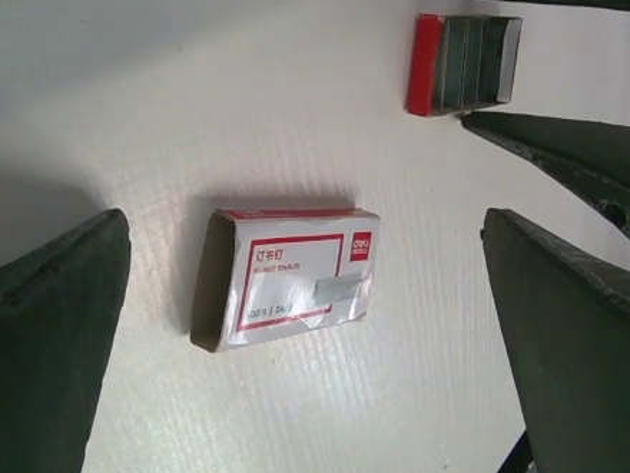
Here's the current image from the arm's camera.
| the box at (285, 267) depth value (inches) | 7 |
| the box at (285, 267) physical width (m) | 0.04 |
